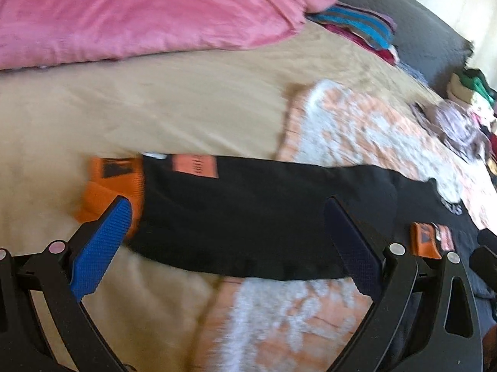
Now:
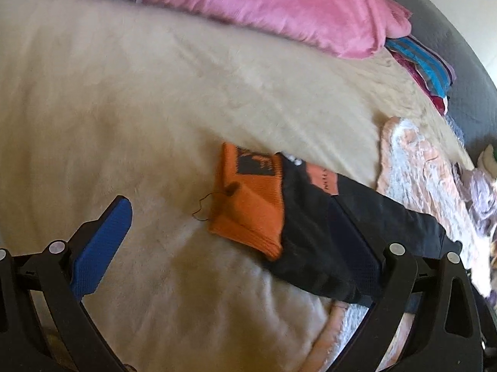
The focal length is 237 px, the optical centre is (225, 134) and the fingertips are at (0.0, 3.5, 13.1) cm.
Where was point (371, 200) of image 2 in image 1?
[267, 171]
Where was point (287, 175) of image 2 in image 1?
[147, 169]
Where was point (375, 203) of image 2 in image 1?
[273, 172]
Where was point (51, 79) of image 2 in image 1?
out of view
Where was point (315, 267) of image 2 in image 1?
[175, 243]
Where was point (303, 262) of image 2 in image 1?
[160, 238]
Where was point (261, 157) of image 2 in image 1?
[123, 161]
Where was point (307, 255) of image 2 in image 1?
[165, 232]
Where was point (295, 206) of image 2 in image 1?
[157, 193]
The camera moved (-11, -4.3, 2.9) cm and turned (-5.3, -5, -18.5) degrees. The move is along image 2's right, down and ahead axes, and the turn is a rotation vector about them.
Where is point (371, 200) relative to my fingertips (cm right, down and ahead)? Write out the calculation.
In image 1: (267, 171)
Lens distortion: too large to triangulate
Depth by eye ≈ 22.0 cm
Right of the camera ≈ 16.2 cm
Down from the camera ≈ 7.3 cm
From the fingertips = (right, down, depth) − fingertips = (16.2, 7.3, 22.0) − (0.0, 3.5, 13.1) = (16.2, 3.8, 8.9) cm
Between the fingers? no
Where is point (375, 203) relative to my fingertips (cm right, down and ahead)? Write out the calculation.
In image 1: (273, 172)
Lens distortion: too large to triangulate
Depth by eye ≈ 22.0 cm
Right of the camera ≈ 16.8 cm
Down from the camera ≈ 7.7 cm
From the fingertips = (right, down, depth) − fingertips = (16.8, 7.7, 22.0) − (0.0, 3.5, 13.1) = (16.8, 4.2, 8.9) cm
Between the fingers? no
